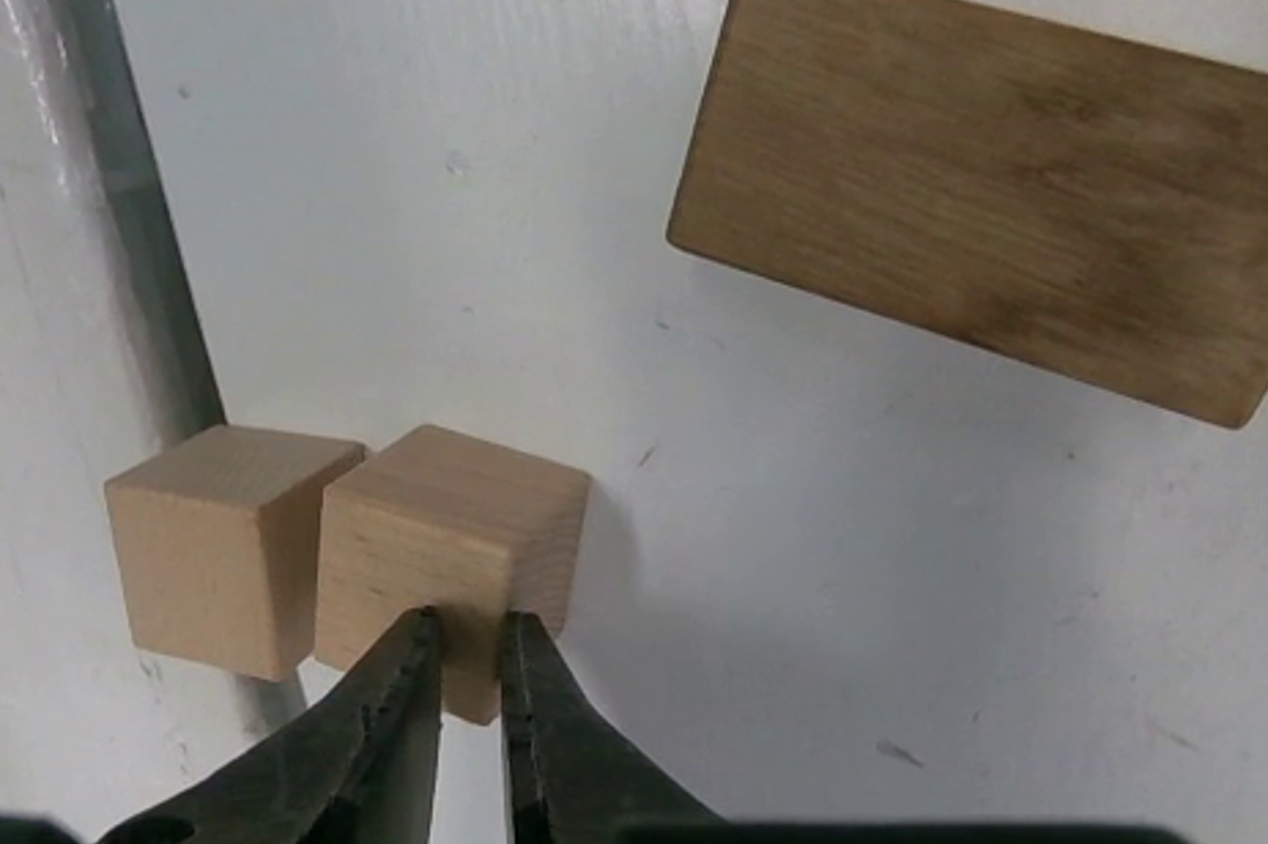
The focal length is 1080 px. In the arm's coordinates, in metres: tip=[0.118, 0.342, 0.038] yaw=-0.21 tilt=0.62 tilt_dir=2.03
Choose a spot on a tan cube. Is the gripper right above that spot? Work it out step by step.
Tan cube: at (461, 522)
Spot straight below the gripper: (471, 634)
Gap right in the image ≈ -0.003 m
Gap up in the image ≈ 0.016 m
Image right, in the arm's axes = (cos(yaw), sin(yaw)) = (cos(-0.21), sin(-0.21)) = (0.978, -0.208)
Image up, in the arm's axes = (-sin(yaw), cos(yaw)) = (0.208, 0.978)
Move = gap right * image right + gap up * image up = -0.003 * (0.978, -0.208) + 0.016 * (0.208, 0.978) = (0.000, 0.016) m
Target = tip + move = (0.118, 0.342) + (0.000, 0.016) = (0.118, 0.358) m
Length of the move = sqrt(0.000^2 + 0.016^2) = 0.016 m
Lined up (within 0.02 m)? 0.016 < 0.02, so yes
